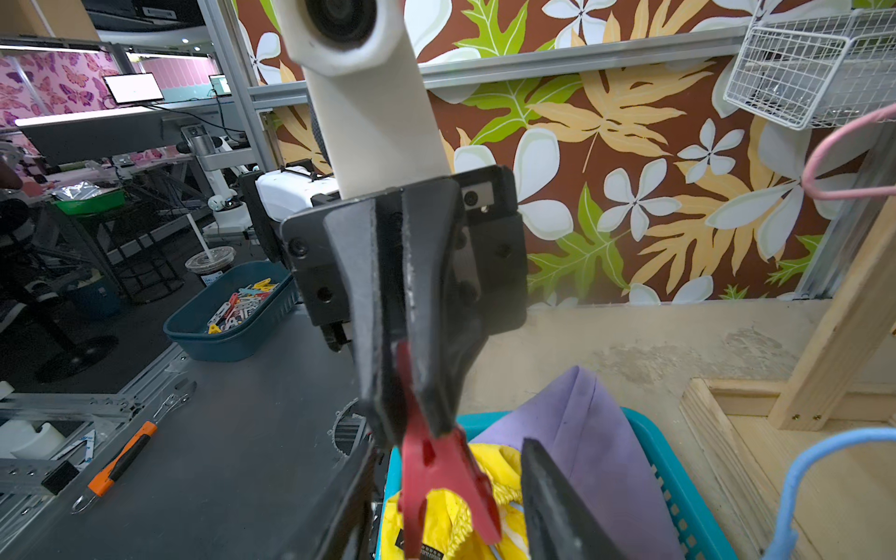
1. How far must the end effector move forward until its tips are level with the lilac shorts located at (x=583, y=437)? (in mm)
132 mm
2. In this image, how far are the gripper's fingertips from the red clothespin located at (x=437, y=470)? (in mm)
16 mm
3. Estimate the left/right move needed to align the gripper with the lilac shorts located at (x=583, y=437). (in mm)
Right by 122 mm
